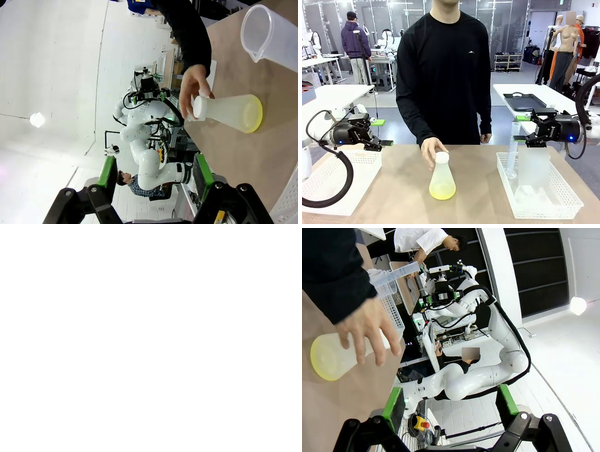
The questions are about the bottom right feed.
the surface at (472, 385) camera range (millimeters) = 764
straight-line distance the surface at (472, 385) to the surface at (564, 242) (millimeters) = 5131
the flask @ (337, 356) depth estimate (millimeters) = 344
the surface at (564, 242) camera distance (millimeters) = 3381
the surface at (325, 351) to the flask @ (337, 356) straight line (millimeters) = 43
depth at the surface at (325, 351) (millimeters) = 304
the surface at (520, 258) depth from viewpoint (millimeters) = 3797
